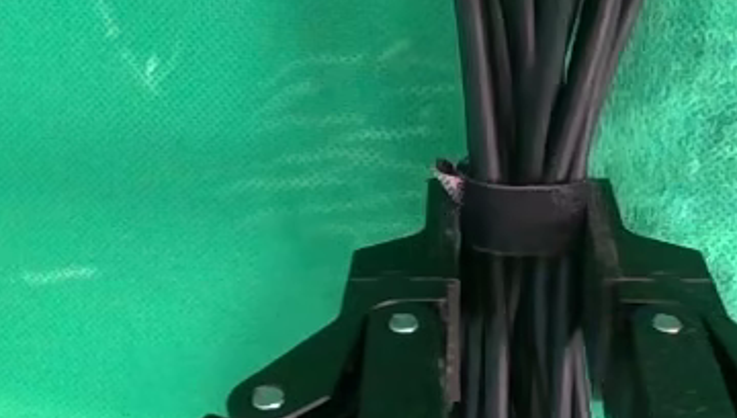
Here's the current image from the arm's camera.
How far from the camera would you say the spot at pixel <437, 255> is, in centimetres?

Looks like 14 cm.

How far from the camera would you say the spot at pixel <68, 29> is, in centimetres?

Looks like 19 cm.

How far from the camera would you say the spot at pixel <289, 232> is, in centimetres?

Looks like 19 cm.

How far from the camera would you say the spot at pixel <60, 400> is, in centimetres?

Looks like 22 cm.

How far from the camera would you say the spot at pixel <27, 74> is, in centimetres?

Looks like 20 cm.

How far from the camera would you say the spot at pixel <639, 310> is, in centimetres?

Looks like 12 cm.

